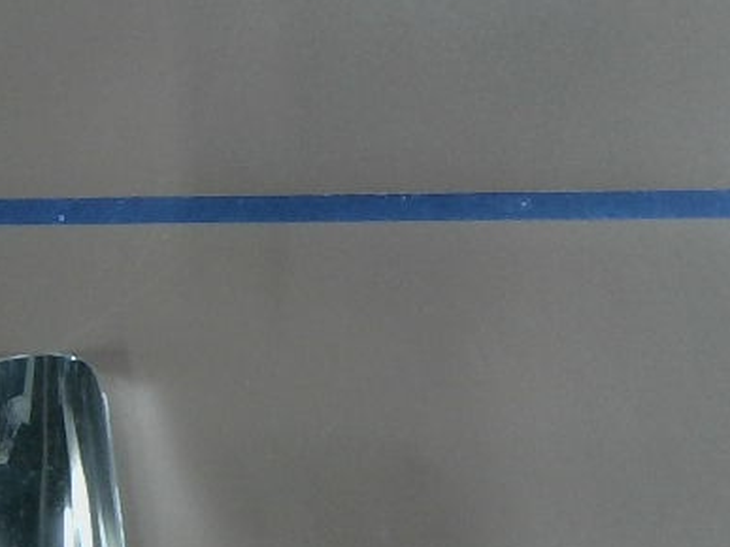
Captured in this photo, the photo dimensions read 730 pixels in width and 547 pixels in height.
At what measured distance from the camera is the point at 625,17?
0.311 metres

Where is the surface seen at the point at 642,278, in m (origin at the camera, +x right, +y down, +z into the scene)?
(0.098, 0.002, 0.307)

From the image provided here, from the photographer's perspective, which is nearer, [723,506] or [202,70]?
[723,506]

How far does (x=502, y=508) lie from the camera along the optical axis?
308 millimetres

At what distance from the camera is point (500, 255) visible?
1.023 ft

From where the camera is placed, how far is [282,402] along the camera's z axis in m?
0.317

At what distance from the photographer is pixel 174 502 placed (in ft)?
1.046

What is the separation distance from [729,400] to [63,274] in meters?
0.243

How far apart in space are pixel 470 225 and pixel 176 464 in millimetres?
136

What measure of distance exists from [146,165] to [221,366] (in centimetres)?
8.0

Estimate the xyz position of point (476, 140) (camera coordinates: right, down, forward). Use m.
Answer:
(0.041, -0.048, 0.314)

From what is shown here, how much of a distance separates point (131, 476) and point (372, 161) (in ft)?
0.468

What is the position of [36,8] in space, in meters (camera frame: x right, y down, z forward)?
(-0.126, -0.102, 0.331)

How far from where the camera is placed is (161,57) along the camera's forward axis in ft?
1.070

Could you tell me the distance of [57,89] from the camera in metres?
0.329

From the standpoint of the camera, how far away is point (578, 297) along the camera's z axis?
309mm

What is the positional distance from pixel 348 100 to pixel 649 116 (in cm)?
11.0

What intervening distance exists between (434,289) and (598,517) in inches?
3.79

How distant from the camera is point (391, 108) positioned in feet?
1.042
